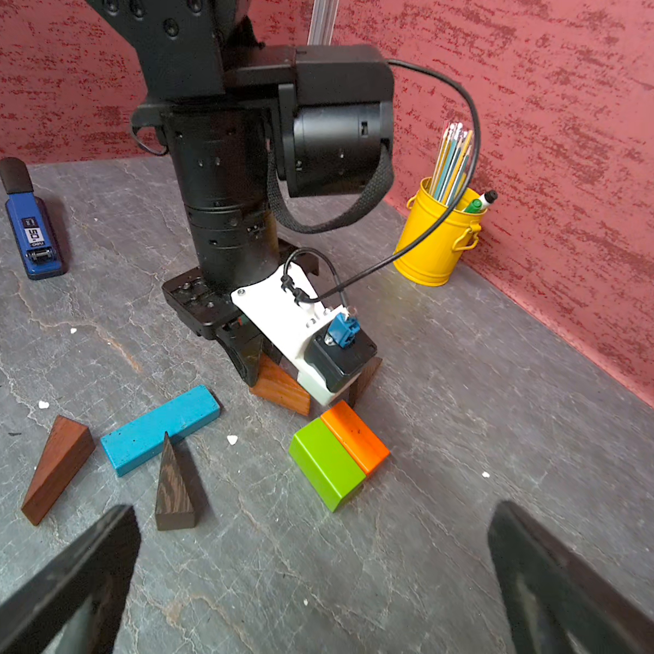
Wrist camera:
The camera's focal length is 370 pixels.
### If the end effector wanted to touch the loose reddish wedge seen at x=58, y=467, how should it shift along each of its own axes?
174mm to the left; 110mm down; 120mm forward

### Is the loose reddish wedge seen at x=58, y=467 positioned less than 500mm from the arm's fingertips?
Yes

